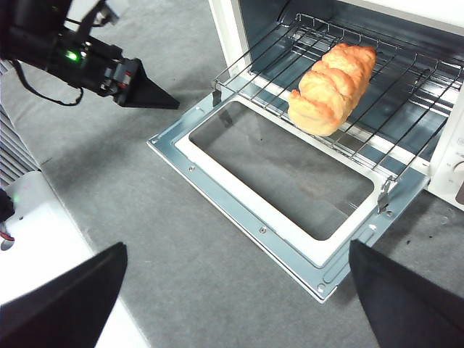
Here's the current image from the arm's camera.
To grasp the oven, the jaws have to slide right.
To be in line with the bread, the fingertips should slide 9.2 cm to the right.
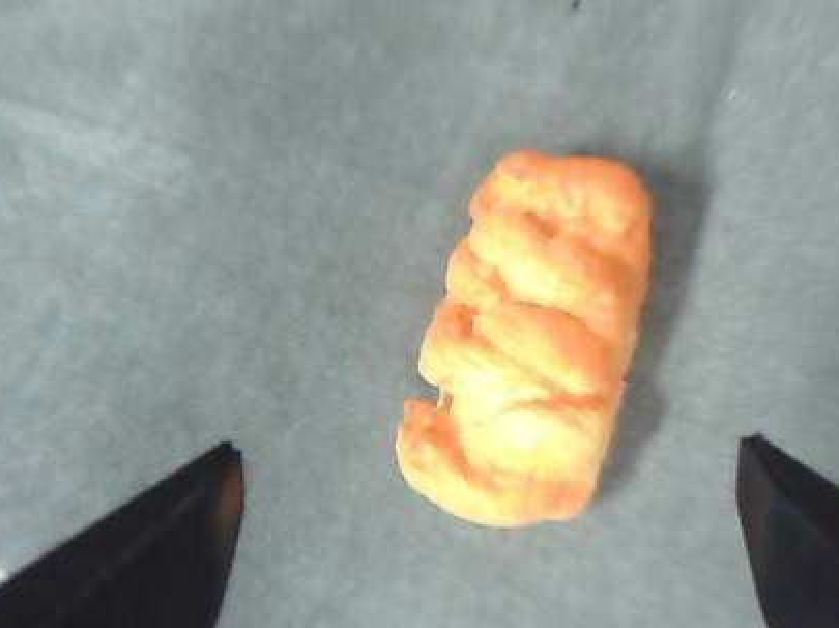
To grasp the orange bread, the jaws have to slide right.
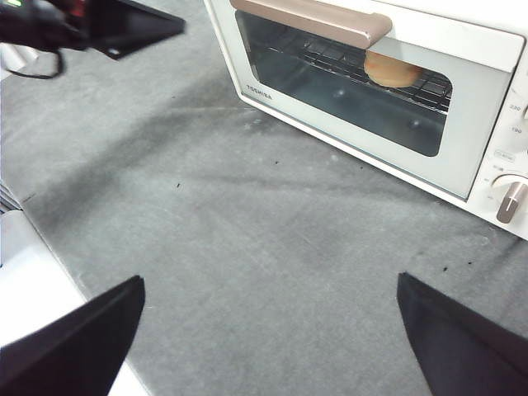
To grasp the bread, the jaws have to slide right.
